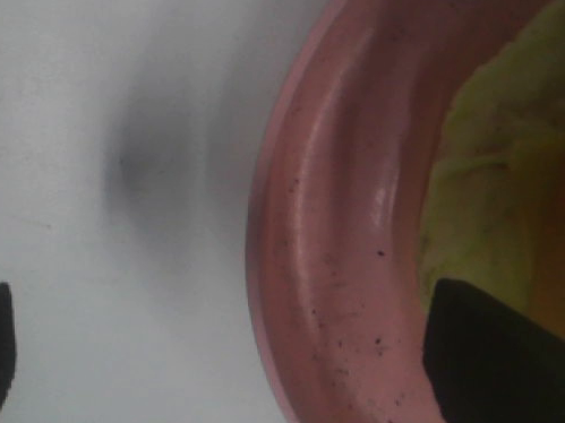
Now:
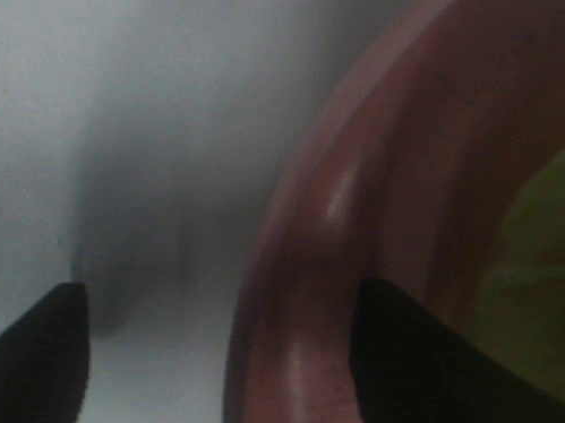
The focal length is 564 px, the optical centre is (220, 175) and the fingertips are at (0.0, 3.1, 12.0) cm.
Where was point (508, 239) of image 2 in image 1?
[448, 137]
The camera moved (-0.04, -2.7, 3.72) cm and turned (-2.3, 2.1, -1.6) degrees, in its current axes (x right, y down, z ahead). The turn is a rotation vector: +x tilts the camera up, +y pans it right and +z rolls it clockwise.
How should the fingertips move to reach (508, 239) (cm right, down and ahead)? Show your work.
In image 1: (448, 137)
Lens distortion: small
Corrected for the turn = (448, 137) rotated by (2.3, -2.1, 1.6) degrees = (426, 121)
Parallax in y = 121 - 239 = -118 px
Pixels from centre = 121 - 175 = -54 px
Depth = (focal length × move down - pixels from centre × move ahead) / parallax = (564 × (-2.7) - (-54) × 3.72) / (-118) = (-1522.8 - (-200.88)) / (-118) = -1321.92 / (-118) = 11.2 cm
Right of the camera = (x - centre x) × depth / focal length = (508 - 220) × 11.2 / 564 = 5.7 cm
Down from the camera = (y - centre y) × depth / focal length = (239 - 175) × 11.2 / 564 = 1.3 cm
Offset = (right, down, depth) - fingertips = (5.7, 1.3, 11.2) - (0.0, 3.1, 12.0) = (5.7, -1.8, -0.8) cm
Between the fingers? no
